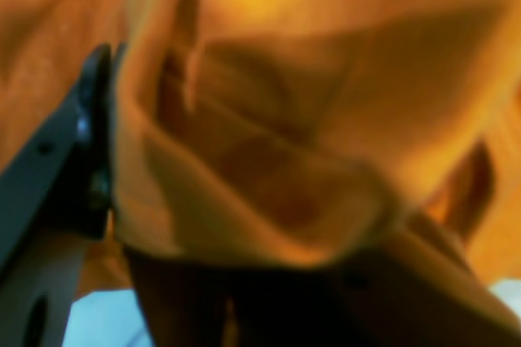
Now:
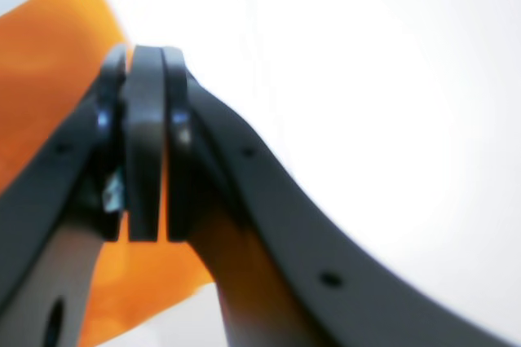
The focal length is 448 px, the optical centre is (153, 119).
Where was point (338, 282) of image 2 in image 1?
on the gripper
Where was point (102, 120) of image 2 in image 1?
on the gripper
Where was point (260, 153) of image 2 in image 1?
on the gripper
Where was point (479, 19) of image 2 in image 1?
out of view
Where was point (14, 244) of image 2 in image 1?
on the gripper
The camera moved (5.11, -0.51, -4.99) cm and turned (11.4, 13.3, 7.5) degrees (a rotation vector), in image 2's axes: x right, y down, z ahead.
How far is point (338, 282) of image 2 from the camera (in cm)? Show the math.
Same point in image 1: it moves with the camera, so can't triangulate
Depth by eye ≈ 5.8 cm
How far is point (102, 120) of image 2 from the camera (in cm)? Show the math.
Same point in image 1: it moves with the camera, so can't triangulate
Depth by eye ≈ 9.2 cm
